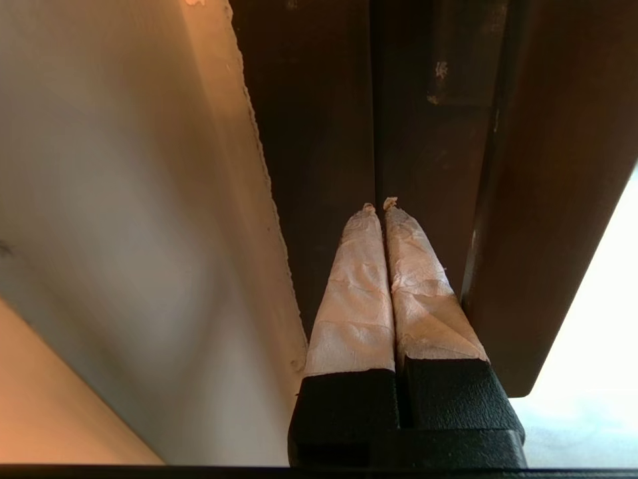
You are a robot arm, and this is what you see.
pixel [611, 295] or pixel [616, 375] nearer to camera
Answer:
pixel [616, 375]
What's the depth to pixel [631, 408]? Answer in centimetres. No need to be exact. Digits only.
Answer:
92
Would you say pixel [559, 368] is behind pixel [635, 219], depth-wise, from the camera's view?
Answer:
no
